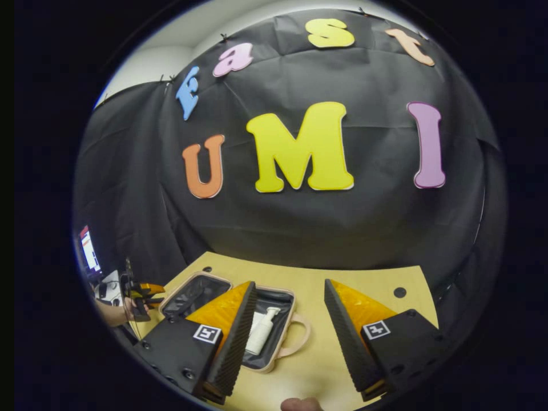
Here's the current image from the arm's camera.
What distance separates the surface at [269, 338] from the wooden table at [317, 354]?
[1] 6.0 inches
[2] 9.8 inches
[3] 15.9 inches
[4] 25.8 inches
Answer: 1
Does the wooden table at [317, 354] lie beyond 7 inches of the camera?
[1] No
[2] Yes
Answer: 2
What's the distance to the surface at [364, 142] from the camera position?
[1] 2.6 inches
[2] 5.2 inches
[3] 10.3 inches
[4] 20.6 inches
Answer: 4
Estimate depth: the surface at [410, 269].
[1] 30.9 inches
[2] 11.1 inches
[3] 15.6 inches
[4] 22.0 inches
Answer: 4
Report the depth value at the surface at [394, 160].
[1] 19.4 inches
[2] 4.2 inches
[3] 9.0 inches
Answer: 1
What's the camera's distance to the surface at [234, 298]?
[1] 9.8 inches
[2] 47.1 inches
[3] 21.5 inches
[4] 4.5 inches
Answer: 4
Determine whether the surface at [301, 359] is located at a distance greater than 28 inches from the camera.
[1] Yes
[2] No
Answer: 2
